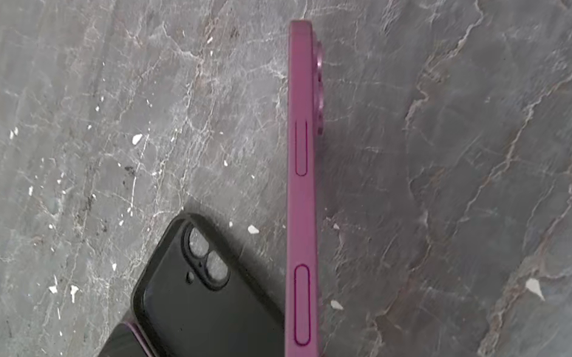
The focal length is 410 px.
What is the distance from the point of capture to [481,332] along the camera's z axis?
147mm

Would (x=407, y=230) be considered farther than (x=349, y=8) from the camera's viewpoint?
No

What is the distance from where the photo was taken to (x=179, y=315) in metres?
0.23

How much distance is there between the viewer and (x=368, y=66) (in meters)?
0.18

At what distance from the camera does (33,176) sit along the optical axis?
32.2 centimetres

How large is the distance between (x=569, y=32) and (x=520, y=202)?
58mm

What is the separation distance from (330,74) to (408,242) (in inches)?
3.19

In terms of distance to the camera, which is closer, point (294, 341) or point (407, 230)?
point (294, 341)

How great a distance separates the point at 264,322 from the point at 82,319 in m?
0.15

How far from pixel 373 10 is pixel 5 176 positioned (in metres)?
0.32

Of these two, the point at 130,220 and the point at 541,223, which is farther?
the point at 130,220

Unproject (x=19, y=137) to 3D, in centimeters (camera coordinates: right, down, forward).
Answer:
(-21.0, -2.9, 33.8)

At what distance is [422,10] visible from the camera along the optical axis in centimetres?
17.3

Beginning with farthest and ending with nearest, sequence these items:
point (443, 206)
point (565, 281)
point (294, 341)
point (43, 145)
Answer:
1. point (43, 145)
2. point (443, 206)
3. point (565, 281)
4. point (294, 341)

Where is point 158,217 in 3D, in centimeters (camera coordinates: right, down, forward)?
(-7.5, 2.2, 24.5)

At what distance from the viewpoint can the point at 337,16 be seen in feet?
0.64

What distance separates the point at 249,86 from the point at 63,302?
0.20 meters

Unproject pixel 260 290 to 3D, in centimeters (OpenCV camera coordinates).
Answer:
(-1.2, 5.3, 20.0)

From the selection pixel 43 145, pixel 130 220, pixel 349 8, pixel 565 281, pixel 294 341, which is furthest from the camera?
pixel 43 145

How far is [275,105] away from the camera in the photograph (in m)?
0.21

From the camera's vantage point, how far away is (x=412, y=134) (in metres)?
0.17

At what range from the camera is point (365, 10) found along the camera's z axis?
18.7cm

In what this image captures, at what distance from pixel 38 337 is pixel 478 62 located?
1.083ft
